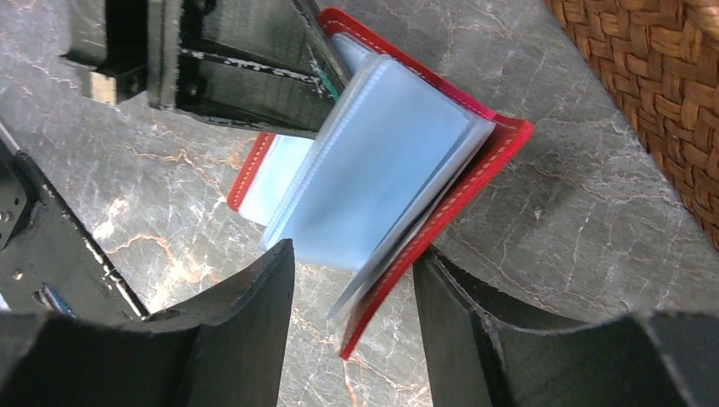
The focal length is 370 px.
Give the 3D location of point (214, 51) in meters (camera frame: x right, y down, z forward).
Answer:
(-0.050, -0.053, 0.127)

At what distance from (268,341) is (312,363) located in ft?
0.428

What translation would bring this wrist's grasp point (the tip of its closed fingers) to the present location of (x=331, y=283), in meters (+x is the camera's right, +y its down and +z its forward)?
(-0.014, 0.029, 0.063)

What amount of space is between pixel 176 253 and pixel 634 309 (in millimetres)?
268

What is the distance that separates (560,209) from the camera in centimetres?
16.8

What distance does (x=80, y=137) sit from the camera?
298mm

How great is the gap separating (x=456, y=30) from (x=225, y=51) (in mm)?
117

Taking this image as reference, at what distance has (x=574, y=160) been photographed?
166 millimetres

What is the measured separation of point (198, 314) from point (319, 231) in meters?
0.063

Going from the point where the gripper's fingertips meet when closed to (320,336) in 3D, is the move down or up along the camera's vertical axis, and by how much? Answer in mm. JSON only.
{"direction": "down", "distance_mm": 61}

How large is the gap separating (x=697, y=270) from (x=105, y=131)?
37.4 centimetres

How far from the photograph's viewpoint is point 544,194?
17.1 cm

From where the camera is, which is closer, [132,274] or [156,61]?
[156,61]

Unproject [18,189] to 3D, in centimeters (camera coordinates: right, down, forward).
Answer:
(-29.3, -1.3, 31.4)

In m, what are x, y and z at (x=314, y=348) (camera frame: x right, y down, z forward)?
(-0.026, 0.086, 0.217)

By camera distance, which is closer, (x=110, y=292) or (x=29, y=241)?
(x=110, y=292)

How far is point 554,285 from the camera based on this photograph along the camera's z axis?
0.556 feet

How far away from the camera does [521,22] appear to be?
0.571 ft

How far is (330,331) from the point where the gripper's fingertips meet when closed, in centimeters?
8.7

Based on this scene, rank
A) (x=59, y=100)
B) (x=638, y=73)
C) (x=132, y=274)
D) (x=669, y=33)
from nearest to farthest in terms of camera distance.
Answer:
(x=669, y=33) < (x=638, y=73) < (x=132, y=274) < (x=59, y=100)

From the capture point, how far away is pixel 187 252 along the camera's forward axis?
254 mm

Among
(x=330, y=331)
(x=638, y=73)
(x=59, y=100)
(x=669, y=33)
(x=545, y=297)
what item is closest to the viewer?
(x=669, y=33)

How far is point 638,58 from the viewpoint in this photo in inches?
4.87

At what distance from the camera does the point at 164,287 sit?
263mm

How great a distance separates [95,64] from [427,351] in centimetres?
13.4

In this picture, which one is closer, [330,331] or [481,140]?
[481,140]

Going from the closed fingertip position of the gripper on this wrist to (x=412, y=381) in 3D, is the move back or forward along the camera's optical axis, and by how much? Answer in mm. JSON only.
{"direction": "forward", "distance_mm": 46}
